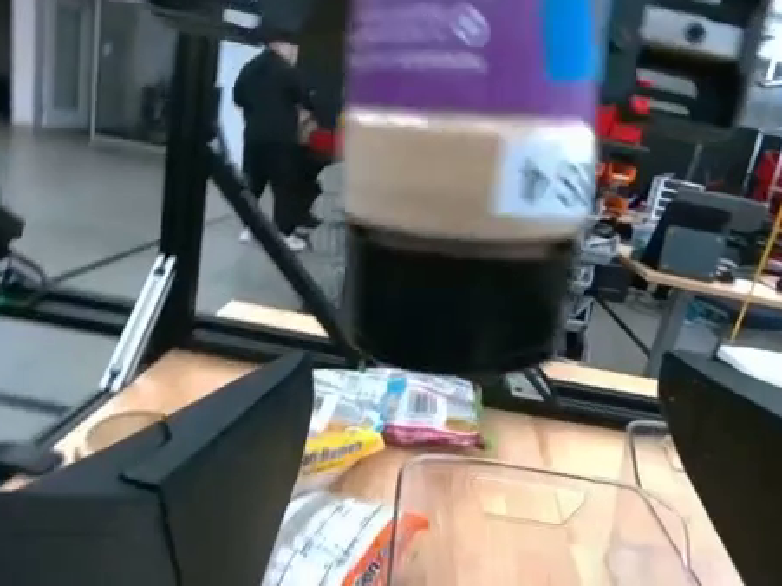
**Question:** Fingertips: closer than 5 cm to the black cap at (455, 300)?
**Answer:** yes

